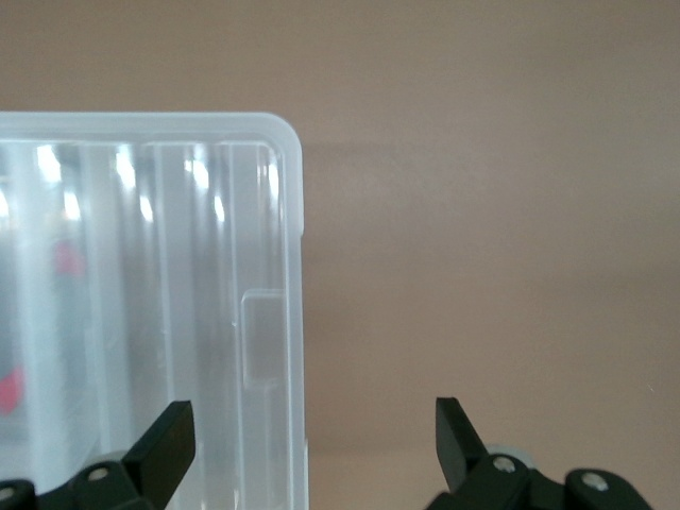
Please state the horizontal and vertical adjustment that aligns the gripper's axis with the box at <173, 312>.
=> Left by 0.168 metres, then down by 0.033 metres.
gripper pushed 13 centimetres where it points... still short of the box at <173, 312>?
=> Yes.
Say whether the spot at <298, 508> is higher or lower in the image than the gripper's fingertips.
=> Lower.
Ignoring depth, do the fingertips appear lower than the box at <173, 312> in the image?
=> Yes.
